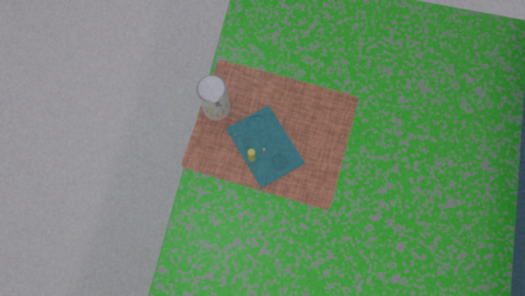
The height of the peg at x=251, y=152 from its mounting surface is 5 centimeters.
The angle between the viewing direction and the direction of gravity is 17 deg.
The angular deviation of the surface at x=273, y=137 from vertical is 90 deg.
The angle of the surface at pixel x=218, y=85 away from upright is 89 deg.
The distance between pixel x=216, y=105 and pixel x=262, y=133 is 14 centimeters.
